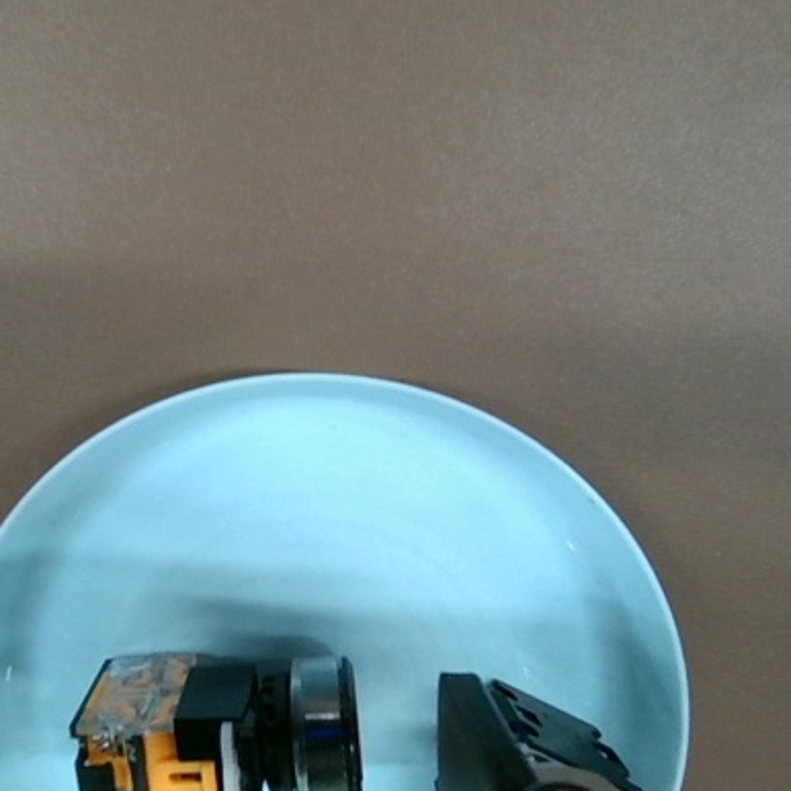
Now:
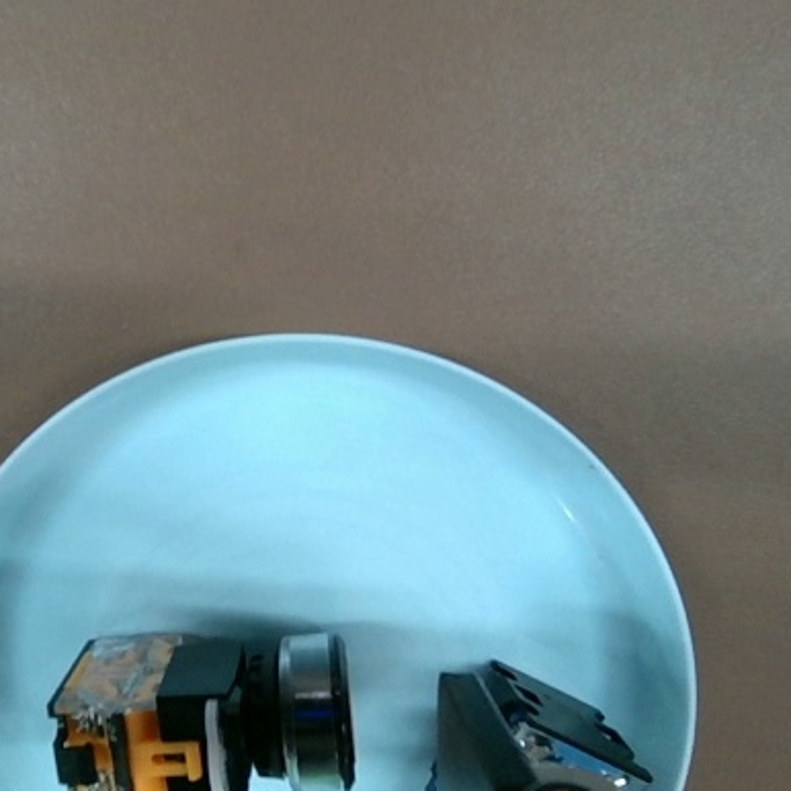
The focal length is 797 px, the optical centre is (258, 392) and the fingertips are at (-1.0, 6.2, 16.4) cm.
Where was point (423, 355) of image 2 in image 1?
[431, 394]
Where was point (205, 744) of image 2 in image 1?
[221, 764]
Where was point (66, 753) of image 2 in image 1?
[87, 771]
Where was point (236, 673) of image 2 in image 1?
[249, 696]
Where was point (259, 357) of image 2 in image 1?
[274, 393]
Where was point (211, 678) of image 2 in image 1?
[225, 701]
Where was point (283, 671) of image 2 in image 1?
[294, 693]
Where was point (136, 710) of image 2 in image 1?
[154, 731]
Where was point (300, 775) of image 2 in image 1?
out of view
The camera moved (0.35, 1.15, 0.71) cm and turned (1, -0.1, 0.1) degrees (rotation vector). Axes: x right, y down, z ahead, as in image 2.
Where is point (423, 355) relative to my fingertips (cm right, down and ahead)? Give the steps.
Match in image 1: (431, 394)
Lens distortion: small
Corrected for the turn = (431, 394) rotated by (-1, 0.1, -0.1) degrees = (433, 408)
Parallax in y = 408 − 355 = 53 px
Pixels from centre = 408 − 392 = 16 px
Depth = (focal length × move down − pixels from centre × move ahead) / parallax = (797 × 1.15 − 16 × 0.71) / 53 = (916.55 − 11.36) / 53 = 905.19 / 53 = 17.1 cm
Right of the camera = (x − centre x) × depth / focal length = (423 − 258) × 17.1 / 797 = 3.5 cm
Down from the camera = (y − centre y) × depth / focal length = (355 − 392) × 17.1 / 797 = -0.8 cm
From the fingertips = (right, down, depth) − fingertips = (3.5, -0.8, 17.1) − (-1.0, 6.2, 16.4) = (4.5, -7.0, 0.7) cm
Would closing now pinch that exact spot? no
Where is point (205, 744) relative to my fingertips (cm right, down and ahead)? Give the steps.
Match in image 1: (221, 764)
Lens distortion: small
Corrected for the turn = (221, 764) rotated by (-1, 0.1, -0.1) degrees = (223, 781)
Parallax in y = 781 − 744 = 37 px
Pixels from centre = 781 − 392 = 389 px
Depth = (focal length × move down − pixels from centre × move ahead) / parallax = (797 × 1.15 − 389 × 0.71) / 37 = (916.55 − 276.19) / 37 = 640.36 / 37 = 17.3 cm
Right of the camera = (x − centre x) × depth / focal length = (205 − 258) × 17.3 / 797 = -1.2 cm
Down from the camera = (y − centre y) × depth / focal length = (744 − 392) × 17.3 / 797 = 7.6 cm
From the fingertips = (right, down, depth) − fingertips = (-1.2, 7.6, 17.3) − (-1.0, 6.2, 16.4) = (-0.2, 1.4, 0.9) cm
Would closing now pinch that exact spot? maybe
